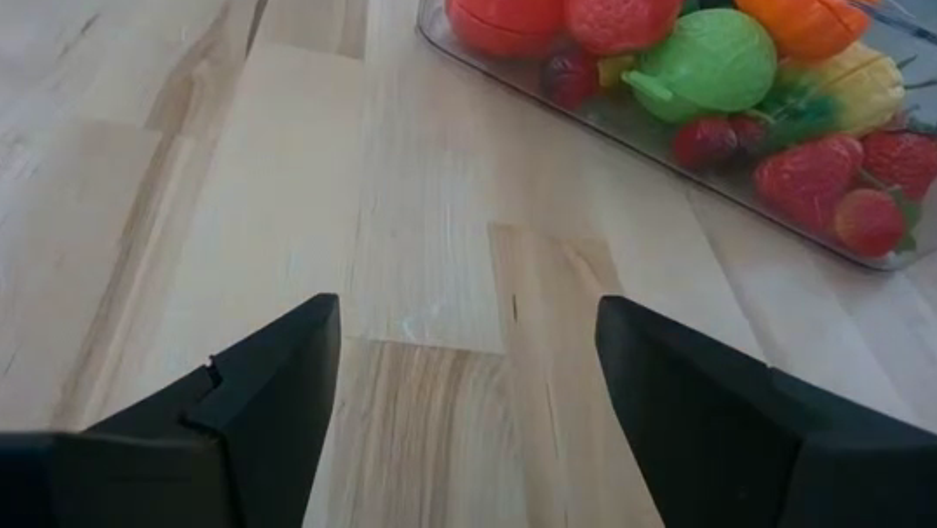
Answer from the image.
Is the width of the strawberry at (x=904, y=154) under 3 in? Answer: yes
which way must the strawberry at (x=904, y=154) travel sideways to end up centred in the photo? Answer: left
